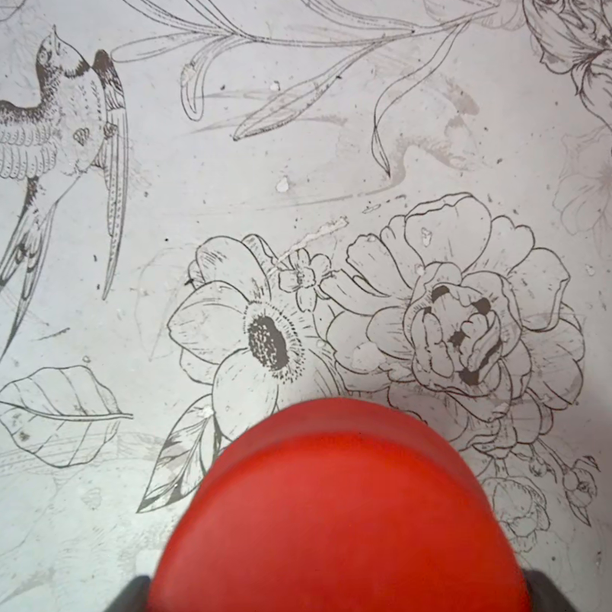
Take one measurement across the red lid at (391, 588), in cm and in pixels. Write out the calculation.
Physical span ~ 6.1 cm
Edge pixels: (151, 588), (525, 588)
Span in the image = 525 - 151 = 374 px
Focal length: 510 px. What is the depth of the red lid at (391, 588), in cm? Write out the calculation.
Depth = focal length * physical span / span in the image = 510 * 6.1 / 374 = 8.3 cm
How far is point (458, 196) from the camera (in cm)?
22.8
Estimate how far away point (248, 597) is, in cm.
8.1
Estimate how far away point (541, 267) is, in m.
0.22
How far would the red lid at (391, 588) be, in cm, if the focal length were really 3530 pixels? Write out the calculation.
Depth = focal length * physical span / span in the image = 3530 * 6.1 / 374 = 57.6 cm
